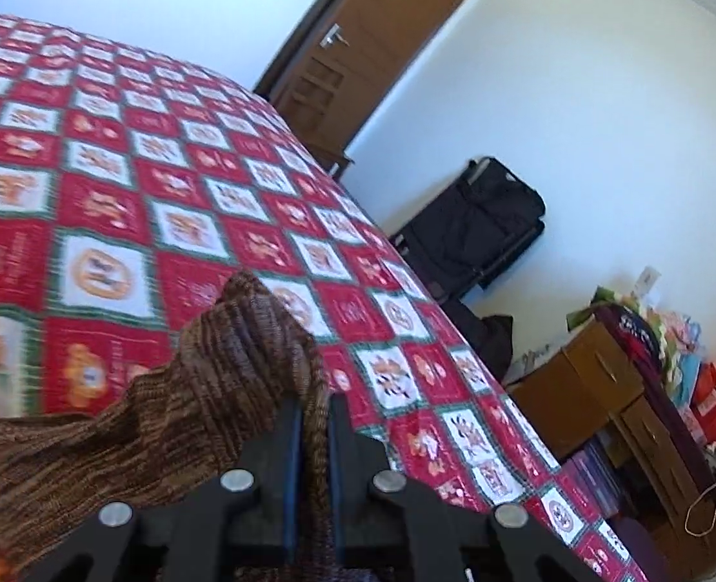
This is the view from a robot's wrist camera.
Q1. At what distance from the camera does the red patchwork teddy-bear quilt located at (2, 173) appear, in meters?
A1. about 0.240 metres

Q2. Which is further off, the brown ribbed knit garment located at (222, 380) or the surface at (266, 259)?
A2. the surface at (266, 259)

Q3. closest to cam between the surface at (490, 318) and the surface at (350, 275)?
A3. the surface at (350, 275)

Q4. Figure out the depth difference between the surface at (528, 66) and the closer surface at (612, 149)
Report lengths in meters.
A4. about 0.301 metres

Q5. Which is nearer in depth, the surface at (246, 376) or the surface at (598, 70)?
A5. the surface at (246, 376)

